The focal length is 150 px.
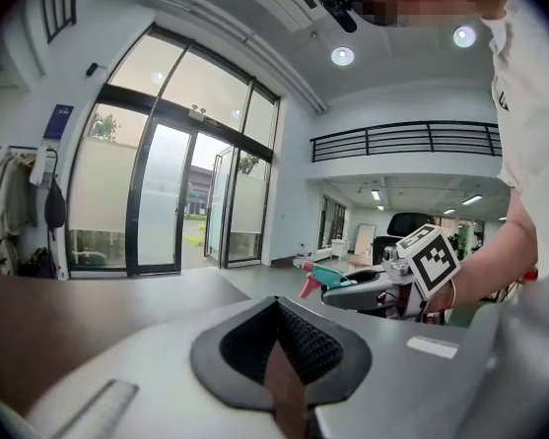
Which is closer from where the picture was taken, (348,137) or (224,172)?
(224,172)

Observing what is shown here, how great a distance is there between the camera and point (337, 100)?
139.25 inches

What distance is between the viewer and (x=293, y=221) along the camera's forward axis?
3694mm

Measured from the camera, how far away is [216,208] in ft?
9.41

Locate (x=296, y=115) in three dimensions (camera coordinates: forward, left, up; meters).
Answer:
(3.484, -0.566, 2.762)

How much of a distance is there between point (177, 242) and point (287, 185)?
2539 millimetres

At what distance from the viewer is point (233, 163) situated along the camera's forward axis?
2.66m

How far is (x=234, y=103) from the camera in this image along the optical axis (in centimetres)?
253.8

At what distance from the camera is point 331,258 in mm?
5173

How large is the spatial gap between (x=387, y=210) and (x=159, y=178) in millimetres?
7523

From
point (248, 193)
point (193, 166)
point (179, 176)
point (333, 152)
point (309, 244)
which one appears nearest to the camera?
point (179, 176)

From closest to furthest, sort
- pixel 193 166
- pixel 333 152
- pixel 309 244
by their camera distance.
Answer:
pixel 193 166, pixel 333 152, pixel 309 244

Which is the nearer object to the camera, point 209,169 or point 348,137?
point 209,169

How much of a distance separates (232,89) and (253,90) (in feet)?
2.05

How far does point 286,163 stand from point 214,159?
1.59 meters

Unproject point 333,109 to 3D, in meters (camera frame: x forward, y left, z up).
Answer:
(3.630, -1.711, 3.227)

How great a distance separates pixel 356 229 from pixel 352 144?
431.0cm

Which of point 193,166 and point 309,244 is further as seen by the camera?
point 309,244

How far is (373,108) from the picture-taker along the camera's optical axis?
285.5 cm

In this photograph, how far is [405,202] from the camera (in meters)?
4.39

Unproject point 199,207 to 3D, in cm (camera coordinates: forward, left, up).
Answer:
(271.8, 145.2, 24.4)

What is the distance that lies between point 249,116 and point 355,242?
639.1cm

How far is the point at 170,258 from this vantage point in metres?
2.02
